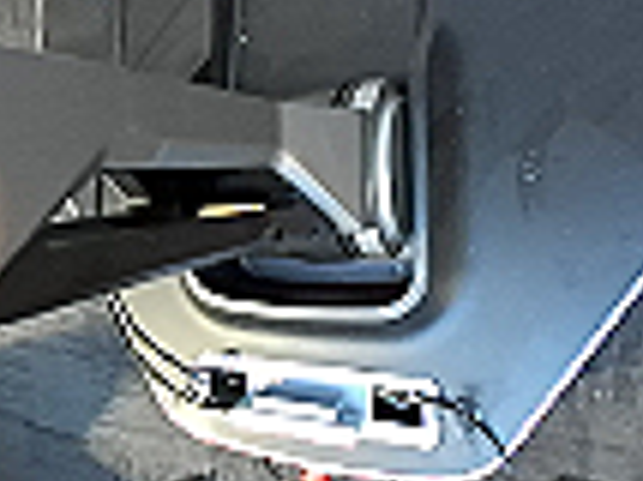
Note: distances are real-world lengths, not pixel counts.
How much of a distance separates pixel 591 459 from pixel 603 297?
1.383ft

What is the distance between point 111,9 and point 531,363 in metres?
0.516

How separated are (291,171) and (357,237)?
0.094 m

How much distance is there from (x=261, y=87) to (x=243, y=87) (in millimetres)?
20

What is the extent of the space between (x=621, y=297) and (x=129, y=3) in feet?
1.680

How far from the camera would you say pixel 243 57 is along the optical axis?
0.504 m

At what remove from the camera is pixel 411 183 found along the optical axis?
387 mm

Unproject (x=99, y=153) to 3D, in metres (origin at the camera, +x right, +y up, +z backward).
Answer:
(-0.069, 0.027, -0.159)

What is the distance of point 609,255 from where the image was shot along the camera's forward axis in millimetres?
368

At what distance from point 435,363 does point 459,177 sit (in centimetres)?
14.5

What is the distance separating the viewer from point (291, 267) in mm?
495

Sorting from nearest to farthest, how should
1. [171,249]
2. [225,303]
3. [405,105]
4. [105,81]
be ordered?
[105,81] → [171,249] → [405,105] → [225,303]

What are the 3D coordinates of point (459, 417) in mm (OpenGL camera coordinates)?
(106, -137, -407)

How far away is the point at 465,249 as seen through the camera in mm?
403

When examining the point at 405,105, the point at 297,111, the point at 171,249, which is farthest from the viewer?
the point at 405,105

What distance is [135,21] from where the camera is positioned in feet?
1.713

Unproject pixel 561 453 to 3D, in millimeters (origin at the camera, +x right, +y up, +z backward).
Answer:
(312, -278, -693)

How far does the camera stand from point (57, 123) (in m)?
0.144

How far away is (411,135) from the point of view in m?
0.380

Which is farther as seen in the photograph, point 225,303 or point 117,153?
point 225,303

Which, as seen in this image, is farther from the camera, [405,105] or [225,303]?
[225,303]

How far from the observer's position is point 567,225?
377 mm

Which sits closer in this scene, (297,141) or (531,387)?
(297,141)
